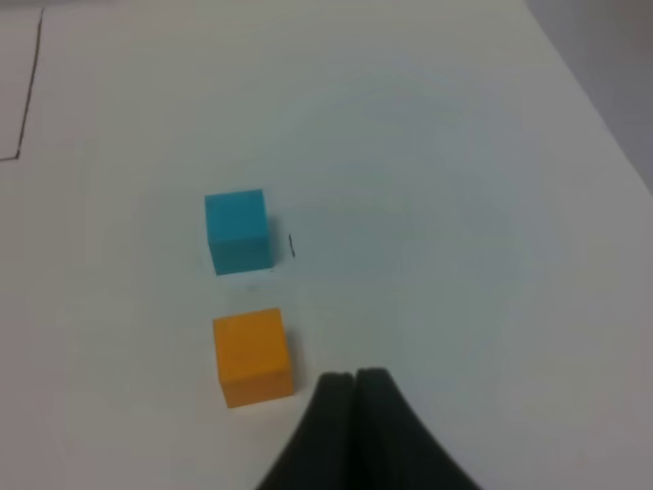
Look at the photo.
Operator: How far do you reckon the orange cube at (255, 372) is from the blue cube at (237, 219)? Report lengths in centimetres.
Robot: 11.1
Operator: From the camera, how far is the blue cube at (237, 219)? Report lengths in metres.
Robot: 0.409
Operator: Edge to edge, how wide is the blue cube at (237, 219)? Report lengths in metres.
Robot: 0.039
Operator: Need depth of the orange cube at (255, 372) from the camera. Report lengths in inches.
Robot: 13.6
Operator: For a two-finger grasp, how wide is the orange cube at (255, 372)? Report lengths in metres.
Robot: 0.041
